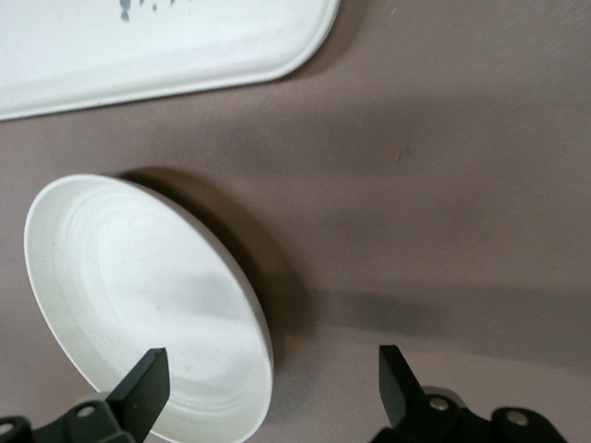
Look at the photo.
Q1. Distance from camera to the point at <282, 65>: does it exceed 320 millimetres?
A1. no

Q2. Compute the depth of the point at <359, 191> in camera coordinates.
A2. 15.7 centimetres

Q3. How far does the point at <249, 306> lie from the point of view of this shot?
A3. 18.3 centimetres

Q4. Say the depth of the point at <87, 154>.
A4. 22.2 centimetres

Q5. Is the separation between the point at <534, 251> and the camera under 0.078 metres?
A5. no

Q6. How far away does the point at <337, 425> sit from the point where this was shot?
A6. 21.6 centimetres

